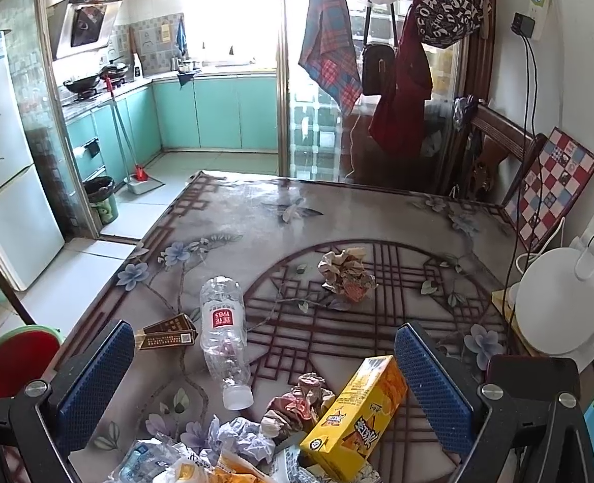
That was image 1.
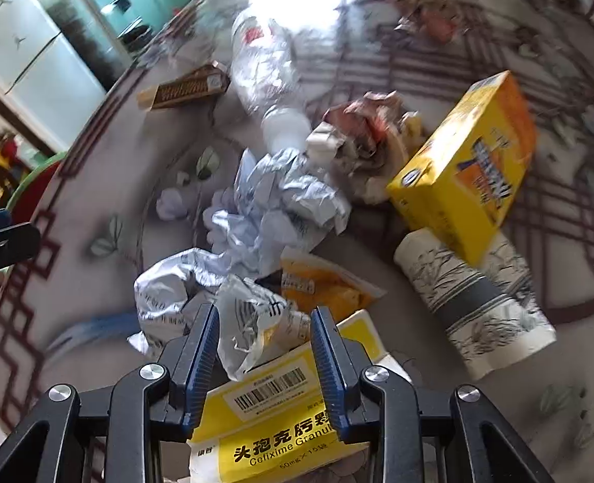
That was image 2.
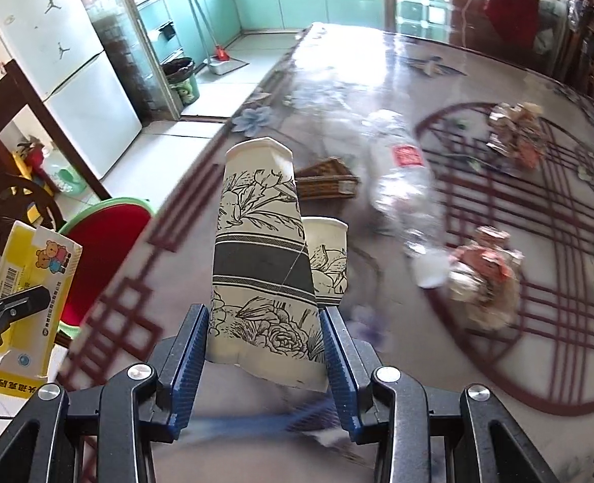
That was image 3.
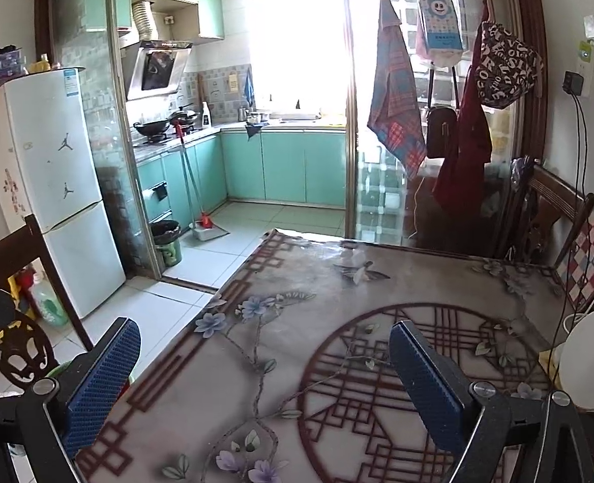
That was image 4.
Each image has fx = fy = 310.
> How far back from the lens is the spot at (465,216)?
Approximately 1119 millimeters.
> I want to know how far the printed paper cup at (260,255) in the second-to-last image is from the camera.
Looks like 99 millimeters.
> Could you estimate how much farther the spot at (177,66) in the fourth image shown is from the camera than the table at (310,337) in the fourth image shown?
Estimated 1972 millimeters.
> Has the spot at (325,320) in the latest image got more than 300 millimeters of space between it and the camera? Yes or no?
yes
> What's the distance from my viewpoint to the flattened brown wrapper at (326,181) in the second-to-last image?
It's about 285 millimeters away.
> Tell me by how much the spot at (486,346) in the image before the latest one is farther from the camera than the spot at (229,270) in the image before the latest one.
Around 117 millimeters, I think.
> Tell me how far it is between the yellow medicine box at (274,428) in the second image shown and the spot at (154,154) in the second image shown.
Just about 241 millimeters.
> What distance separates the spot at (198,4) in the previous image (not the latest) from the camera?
Its depth is about 1626 millimeters.
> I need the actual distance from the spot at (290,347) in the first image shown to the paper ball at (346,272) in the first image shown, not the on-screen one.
I get 127 millimeters.
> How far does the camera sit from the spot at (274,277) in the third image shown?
Around 98 millimeters.
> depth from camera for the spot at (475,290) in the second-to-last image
I'd say 197 millimeters.
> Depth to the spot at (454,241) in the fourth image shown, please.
1186 millimeters or so.
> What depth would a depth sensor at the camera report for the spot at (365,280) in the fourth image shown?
Around 657 millimeters.
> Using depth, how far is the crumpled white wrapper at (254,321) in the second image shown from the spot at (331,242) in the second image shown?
Estimated: 82 millimeters.
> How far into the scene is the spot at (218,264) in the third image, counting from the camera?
It's about 101 millimeters away.
